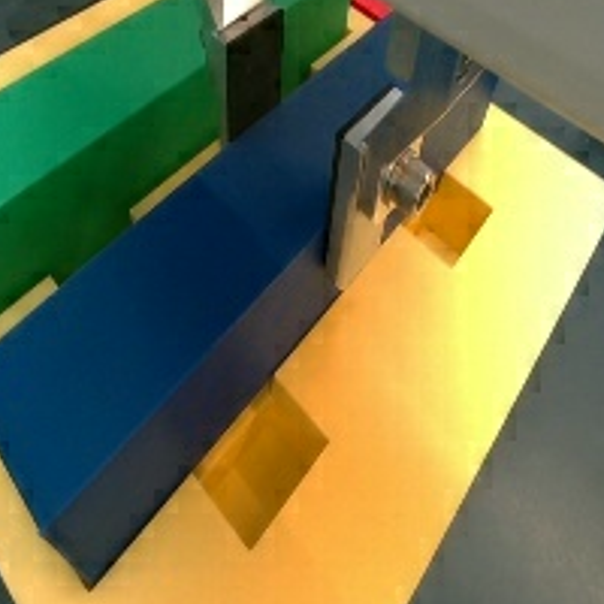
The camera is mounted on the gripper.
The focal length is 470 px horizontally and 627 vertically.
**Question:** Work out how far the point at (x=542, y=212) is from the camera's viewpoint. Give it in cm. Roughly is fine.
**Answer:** Around 19 cm.

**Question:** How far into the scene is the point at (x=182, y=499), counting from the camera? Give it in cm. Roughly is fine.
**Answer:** Around 12 cm.

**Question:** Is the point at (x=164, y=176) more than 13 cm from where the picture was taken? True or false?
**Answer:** True.

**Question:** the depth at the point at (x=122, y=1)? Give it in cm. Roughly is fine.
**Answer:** Around 23 cm.

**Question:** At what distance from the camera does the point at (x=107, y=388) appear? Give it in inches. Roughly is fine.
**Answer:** Around 4 in.

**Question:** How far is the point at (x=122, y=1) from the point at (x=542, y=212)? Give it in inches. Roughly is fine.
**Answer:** Around 8 in.

